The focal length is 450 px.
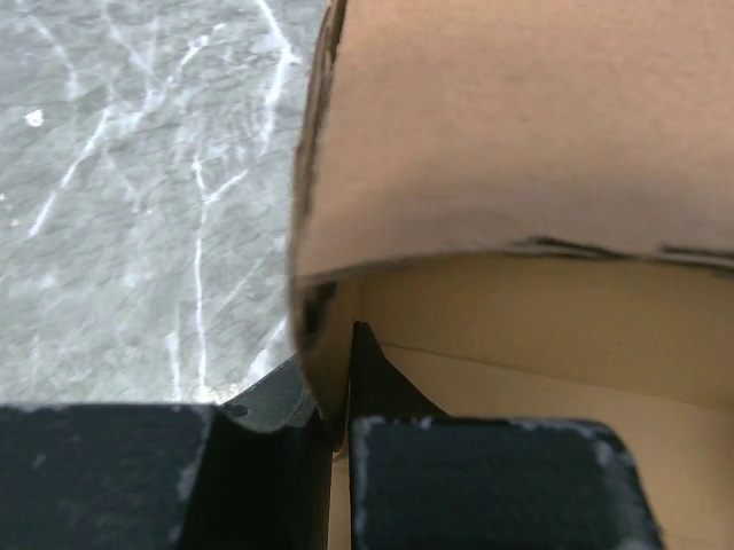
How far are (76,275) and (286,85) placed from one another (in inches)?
6.23

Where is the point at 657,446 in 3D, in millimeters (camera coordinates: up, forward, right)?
(-87, 228, 150)

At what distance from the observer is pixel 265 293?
0.745 feet

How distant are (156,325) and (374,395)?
163 millimetres

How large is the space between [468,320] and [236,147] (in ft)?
0.519

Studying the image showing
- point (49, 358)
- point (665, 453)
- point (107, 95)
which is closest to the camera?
point (49, 358)

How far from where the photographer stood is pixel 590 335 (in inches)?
9.16

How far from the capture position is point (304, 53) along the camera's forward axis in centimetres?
28.2

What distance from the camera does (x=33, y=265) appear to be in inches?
8.35

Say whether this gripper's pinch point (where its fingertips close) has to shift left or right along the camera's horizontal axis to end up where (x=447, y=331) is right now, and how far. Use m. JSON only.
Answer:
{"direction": "right", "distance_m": 0.047}

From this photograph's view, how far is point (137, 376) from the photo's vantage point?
0.204 meters

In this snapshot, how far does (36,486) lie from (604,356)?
25.3 centimetres

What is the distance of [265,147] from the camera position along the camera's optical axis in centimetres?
25.5

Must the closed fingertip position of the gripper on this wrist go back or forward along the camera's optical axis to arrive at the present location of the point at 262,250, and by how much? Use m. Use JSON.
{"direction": "forward", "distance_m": 0.085}

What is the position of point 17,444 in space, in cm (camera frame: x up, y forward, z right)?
(-1.2, 3.2, -2.5)

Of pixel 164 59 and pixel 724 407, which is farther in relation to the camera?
pixel 164 59

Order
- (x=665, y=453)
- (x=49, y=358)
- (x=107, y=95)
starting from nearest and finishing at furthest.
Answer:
(x=49, y=358), (x=665, y=453), (x=107, y=95)

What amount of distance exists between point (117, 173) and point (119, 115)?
0.037 m

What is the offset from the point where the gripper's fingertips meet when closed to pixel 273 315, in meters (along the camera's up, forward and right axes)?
(-0.001, 0.075, -0.040)

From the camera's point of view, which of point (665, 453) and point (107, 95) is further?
point (107, 95)

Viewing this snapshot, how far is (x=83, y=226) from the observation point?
0.729 feet

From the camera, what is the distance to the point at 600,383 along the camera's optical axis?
234mm

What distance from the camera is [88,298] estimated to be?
212mm

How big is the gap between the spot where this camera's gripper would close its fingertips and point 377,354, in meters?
0.039

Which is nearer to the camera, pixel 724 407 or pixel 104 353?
pixel 104 353

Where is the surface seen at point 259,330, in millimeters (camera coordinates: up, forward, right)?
(-26, 221, -52)

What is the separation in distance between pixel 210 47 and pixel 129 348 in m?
0.185
